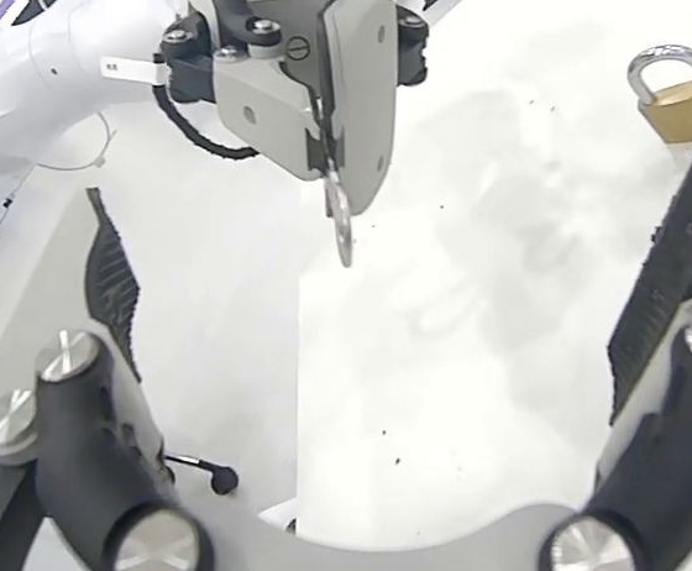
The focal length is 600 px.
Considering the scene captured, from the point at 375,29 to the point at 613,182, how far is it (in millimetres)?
217

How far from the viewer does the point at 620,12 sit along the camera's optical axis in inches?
14.31

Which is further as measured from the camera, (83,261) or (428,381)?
(428,381)

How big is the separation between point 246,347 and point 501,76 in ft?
5.436

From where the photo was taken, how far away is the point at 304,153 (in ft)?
0.481

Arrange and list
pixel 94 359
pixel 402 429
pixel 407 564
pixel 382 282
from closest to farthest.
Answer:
pixel 407 564
pixel 94 359
pixel 402 429
pixel 382 282

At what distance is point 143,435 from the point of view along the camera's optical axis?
0.083m

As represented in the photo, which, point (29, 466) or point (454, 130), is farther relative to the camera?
point (454, 130)

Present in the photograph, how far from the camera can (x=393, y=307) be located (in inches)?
15.80

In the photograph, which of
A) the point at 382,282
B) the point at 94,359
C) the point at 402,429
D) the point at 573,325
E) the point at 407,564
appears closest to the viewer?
the point at 407,564

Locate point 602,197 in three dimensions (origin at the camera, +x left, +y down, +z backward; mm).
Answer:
(-139, -47, -312)

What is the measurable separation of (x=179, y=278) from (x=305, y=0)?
260.9cm

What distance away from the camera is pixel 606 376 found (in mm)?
268

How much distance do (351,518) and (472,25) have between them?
397 mm

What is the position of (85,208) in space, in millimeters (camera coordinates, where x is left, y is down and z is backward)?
(48, -14, -108)

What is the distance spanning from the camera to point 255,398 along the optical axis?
5.969 feet

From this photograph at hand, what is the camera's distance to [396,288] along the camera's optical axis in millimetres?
408

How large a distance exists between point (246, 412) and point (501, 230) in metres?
1.558

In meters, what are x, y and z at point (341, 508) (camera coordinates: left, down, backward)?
(0.001, 0.120, -0.354)

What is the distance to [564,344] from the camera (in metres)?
0.292

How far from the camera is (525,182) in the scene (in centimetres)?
35.9

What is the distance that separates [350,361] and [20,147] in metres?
0.278

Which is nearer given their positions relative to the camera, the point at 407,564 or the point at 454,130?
the point at 407,564
